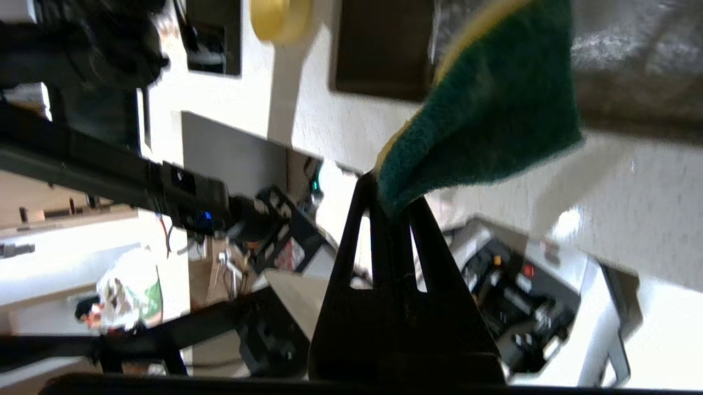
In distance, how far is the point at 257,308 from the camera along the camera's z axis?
1.087 feet

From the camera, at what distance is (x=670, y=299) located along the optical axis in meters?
0.95

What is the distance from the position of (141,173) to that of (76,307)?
5087 millimetres

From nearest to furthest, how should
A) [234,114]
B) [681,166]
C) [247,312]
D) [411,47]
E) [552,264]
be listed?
[681,166]
[247,312]
[411,47]
[234,114]
[552,264]

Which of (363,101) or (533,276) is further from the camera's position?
(533,276)

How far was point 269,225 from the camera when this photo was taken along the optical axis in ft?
2.21

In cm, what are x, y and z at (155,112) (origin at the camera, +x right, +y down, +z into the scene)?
(-69.4, -30.1, 123.6)

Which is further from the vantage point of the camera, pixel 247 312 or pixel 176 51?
pixel 176 51

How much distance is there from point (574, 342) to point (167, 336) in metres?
0.96

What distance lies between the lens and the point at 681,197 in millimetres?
248

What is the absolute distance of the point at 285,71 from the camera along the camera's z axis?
599 mm

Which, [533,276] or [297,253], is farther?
[533,276]

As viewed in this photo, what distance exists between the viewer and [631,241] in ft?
0.90

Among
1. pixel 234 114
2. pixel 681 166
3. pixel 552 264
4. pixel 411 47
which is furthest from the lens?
pixel 552 264

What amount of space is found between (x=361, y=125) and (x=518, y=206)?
0.755 feet

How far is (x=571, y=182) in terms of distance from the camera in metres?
0.30

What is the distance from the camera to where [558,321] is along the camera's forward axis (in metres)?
1.02

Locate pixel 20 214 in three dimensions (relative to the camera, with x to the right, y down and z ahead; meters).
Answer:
(-2.540, 0.124, 2.678)

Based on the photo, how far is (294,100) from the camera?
590 millimetres

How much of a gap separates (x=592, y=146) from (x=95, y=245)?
11.801 feet

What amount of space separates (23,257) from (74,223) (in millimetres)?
392

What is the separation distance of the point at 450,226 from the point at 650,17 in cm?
84.4

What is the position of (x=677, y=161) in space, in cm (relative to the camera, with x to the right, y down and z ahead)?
(23.2, -2.6, 24.8)
